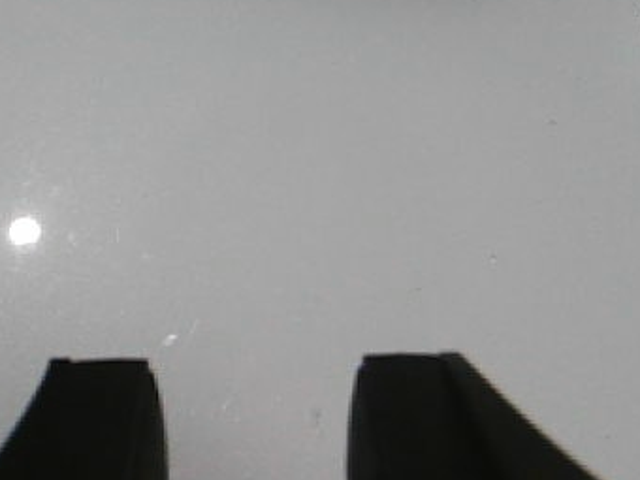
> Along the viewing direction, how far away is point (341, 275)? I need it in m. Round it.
0.38 metres
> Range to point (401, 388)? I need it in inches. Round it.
4 inches
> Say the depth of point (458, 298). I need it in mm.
385 millimetres
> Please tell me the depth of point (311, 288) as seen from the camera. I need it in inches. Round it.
15 inches
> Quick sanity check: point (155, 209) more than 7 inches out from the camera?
Yes
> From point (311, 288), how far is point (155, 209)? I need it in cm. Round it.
7 centimetres
